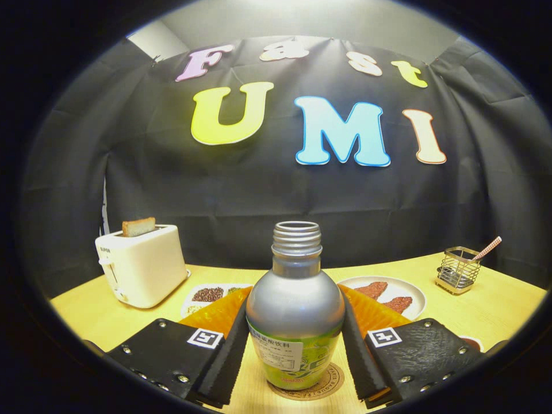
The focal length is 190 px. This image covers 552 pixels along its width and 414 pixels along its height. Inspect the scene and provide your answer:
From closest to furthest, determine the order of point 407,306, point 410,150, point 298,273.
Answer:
point 298,273 → point 407,306 → point 410,150

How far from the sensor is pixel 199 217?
0.57 m

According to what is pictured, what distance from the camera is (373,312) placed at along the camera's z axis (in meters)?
0.08

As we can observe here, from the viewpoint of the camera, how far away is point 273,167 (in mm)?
551

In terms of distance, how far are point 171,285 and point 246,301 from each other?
1.164ft

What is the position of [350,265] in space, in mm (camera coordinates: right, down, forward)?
(236, 216, 546)

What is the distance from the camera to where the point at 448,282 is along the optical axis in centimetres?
24.8

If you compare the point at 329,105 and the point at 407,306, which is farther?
the point at 329,105

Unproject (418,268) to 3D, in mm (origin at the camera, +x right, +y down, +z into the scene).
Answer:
(404, 200, 399)

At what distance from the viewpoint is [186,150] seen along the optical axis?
0.57m

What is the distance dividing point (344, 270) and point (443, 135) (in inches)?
29.94

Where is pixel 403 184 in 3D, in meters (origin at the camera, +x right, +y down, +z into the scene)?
(0.424, -0.093, 0.524)

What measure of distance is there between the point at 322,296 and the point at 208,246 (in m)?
0.55

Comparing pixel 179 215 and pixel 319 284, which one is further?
pixel 179 215

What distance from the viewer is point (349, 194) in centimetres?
53.8

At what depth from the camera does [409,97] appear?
50.8cm

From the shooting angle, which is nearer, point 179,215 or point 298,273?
point 298,273

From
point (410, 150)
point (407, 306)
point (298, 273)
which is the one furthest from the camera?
point (410, 150)

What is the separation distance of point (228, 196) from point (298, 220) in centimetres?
22.8

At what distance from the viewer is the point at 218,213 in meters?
0.57

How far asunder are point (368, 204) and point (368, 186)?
6.6 centimetres

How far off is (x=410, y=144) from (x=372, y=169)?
0.22 meters

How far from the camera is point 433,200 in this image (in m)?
0.52
